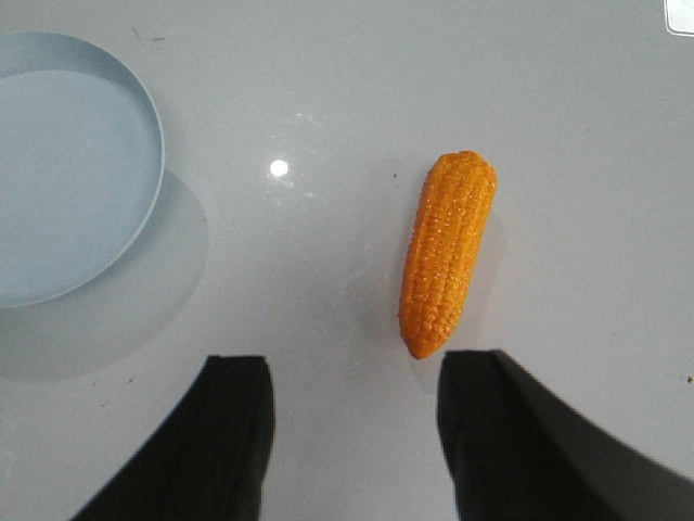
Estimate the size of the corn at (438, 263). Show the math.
True size: about 13.5 cm
Opposite edges: (413, 356), (469, 150)
Size in pixels = sqrt((469 - 413)^2 + (356 - 150)^2) = 213 px
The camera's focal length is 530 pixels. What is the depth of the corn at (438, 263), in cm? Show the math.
Distance from the camera = focal length * true size / size in pixels = 530 * 13.5 / 213 = 33.6 cm
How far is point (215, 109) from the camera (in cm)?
41.9
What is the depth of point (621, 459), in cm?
7.6
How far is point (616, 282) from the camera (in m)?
0.346
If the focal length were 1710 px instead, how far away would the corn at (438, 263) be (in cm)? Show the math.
Distance from the camera = focal length * true size / size in pixels = 1710 * 13.5 / 213 = 108.4 cm
